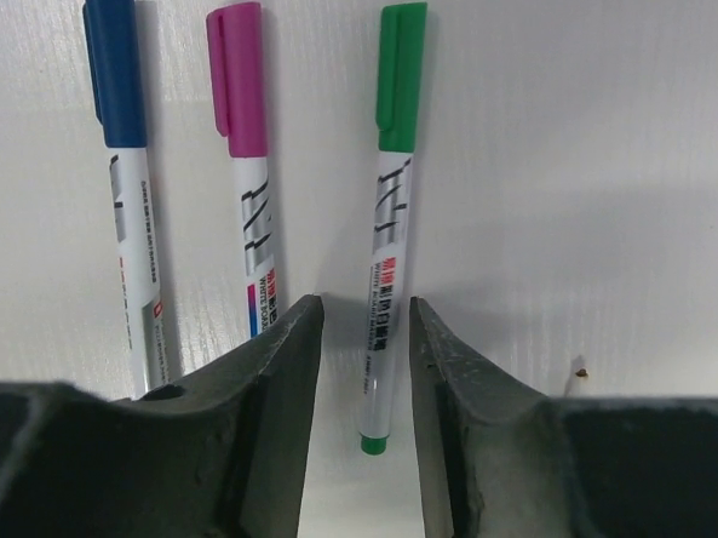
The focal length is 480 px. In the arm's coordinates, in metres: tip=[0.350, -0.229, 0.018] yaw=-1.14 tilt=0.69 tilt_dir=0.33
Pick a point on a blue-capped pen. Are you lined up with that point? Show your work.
Blue-capped pen: at (110, 7)
Spot straight below the gripper: (388, 310)
Error right in the image ≈ -0.073 m
Error up in the image ≈ 0.086 m
Image right, in the arm's axes = (cos(yaw), sin(yaw)) = (cos(-1.14), sin(-1.14)) = (0.418, -0.909)
Image up, in the arm's axes = (-sin(yaw), cos(yaw)) = (0.909, 0.418)
Move = error right * image right + error up * image up = -0.073 * (0.418, -0.909) + 0.086 * (0.909, 0.418) = (0.048, 0.102) m
Target = tip + move = (0.350, -0.229) + (0.048, 0.102) = (0.398, -0.127) m
Length of the move = sqrt(0.048^2 + 0.102^2) = 0.113 m
Lined up (within 0.02 m)? 0.113 >= 0.02, so no
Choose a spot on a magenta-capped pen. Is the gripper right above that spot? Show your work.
Magenta-capped pen: at (234, 26)
Spot straight below the gripper: (388, 310)
Error right in the image ≈ -0.041 m
Error up in the image ≈ 0.081 m
Image right, in the arm's axes = (cos(yaw), sin(yaw)) = (cos(-1.14), sin(-1.14)) = (0.418, -0.909)
Image up, in the arm's axes = (-sin(yaw), cos(yaw)) = (0.909, 0.418)
Move = error right * image right + error up * image up = -0.041 * (0.418, -0.909) + 0.081 * (0.909, 0.418) = (0.056, 0.071) m
Target = tip + move = (0.350, -0.229) + (0.056, 0.071) = (0.406, -0.158) m
Length of the move = sqrt(0.056^2 + 0.071^2) = 0.090 m
Lined up (within 0.02 m)? 0.090 >= 0.02, so no
